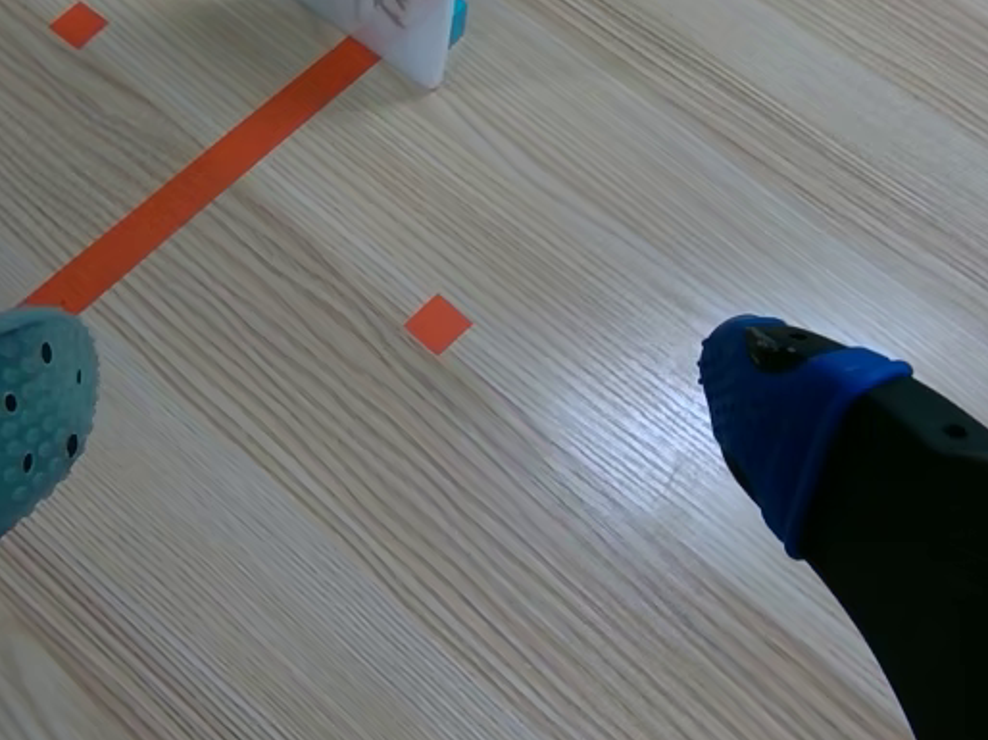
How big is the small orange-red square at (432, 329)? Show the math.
Actual span ~ 2.0 cm
Endpoints: (420, 342), (454, 308)
Span in pixels = sqrt((454 - 420)**2 + (342 - 308)**2) = 48 px
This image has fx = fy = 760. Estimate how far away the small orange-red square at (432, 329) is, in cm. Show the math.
Distance from the camera = focal length * actual span / span in pixels = 760 * 2.0 / 48 = 31.7 cm
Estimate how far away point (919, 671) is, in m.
0.077
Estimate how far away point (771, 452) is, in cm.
9.8
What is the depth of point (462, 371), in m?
0.300
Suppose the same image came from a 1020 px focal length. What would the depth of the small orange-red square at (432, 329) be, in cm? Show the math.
Distance from the camera = focal length * actual span / span in pixels = 1020 * 2.0 / 48 = 42.5 cm
